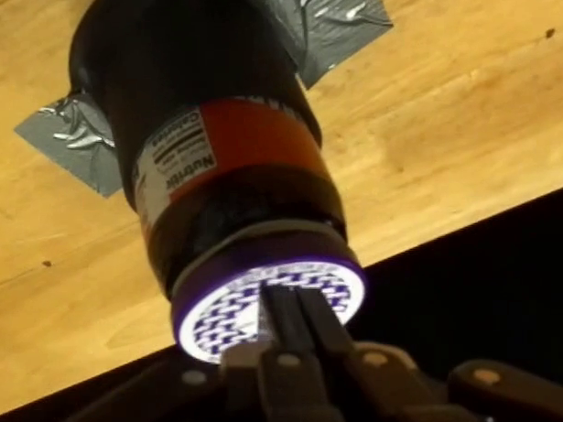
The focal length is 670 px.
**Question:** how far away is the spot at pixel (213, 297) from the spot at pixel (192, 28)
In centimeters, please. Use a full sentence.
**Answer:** Between the spot at pixel (192, 28) and the spot at pixel (213, 297), the distance is 10.8 cm.

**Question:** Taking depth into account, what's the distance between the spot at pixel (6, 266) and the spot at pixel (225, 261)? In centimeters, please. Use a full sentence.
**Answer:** The distance separating the spot at pixel (6, 266) and the spot at pixel (225, 261) is roughly 22.7 cm.

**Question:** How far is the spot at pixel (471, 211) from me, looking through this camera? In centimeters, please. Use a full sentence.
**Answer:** The camera is separated from the spot at pixel (471, 211) by 48.0 cm.

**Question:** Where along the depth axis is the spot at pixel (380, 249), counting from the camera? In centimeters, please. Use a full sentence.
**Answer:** The depth of the spot at pixel (380, 249) is 48.6 cm.

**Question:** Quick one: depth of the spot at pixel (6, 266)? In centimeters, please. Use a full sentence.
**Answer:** The distance from the camera to the spot at pixel (6, 266) is 37.5 cm.

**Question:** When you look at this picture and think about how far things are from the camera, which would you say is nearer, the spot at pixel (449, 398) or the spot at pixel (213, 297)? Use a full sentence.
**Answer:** When the spot at pixel (449, 398) and the spot at pixel (213, 297) are compared by distance to the camera, the closer is the spot at pixel (449, 398).

